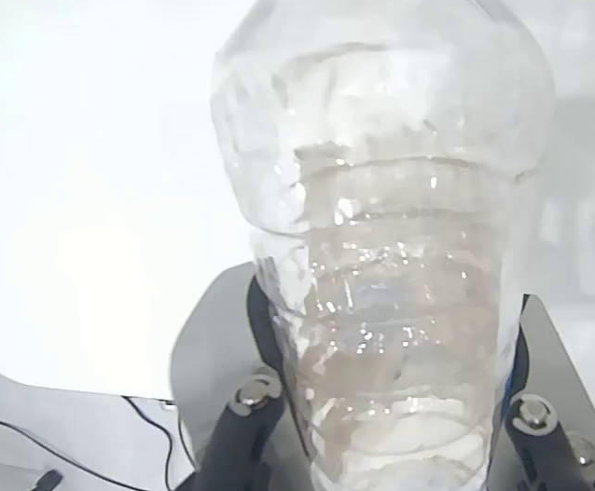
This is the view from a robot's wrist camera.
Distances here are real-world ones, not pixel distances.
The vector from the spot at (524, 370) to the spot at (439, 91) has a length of 66 millimeters.
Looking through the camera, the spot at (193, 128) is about 229 millimeters away.
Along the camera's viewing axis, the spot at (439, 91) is 74 millimeters out.
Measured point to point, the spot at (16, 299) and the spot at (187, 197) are 141 millimeters apart.
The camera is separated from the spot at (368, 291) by 84 millimeters.
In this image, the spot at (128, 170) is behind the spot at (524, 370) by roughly 152 millimeters.
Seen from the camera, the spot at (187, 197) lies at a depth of 241 millimeters.
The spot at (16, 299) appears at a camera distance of 300 millimeters.
